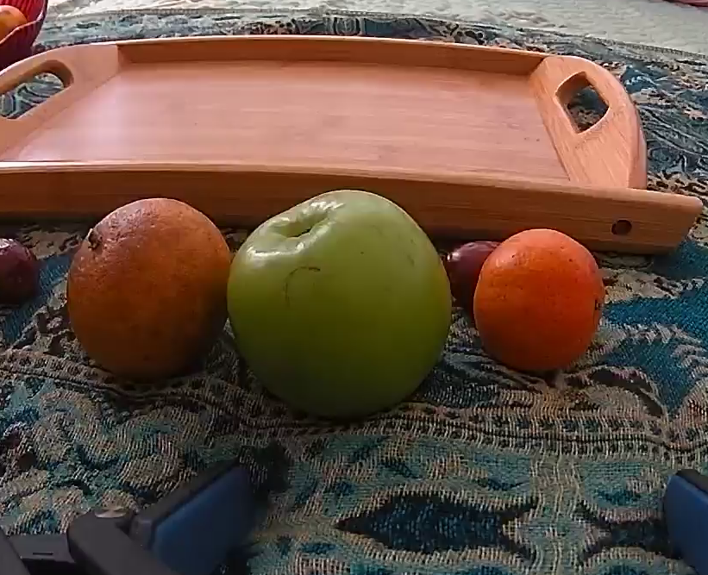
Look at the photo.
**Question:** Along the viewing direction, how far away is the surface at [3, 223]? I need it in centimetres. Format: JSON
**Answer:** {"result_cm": 26.1}

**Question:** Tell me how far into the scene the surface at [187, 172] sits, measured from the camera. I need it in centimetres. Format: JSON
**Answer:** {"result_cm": 24.0}

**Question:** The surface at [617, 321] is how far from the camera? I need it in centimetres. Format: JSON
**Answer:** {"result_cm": 19.6}

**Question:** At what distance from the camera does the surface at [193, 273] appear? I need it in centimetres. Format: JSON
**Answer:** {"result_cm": 17.0}

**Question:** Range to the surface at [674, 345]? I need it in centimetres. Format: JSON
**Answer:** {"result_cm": 18.3}

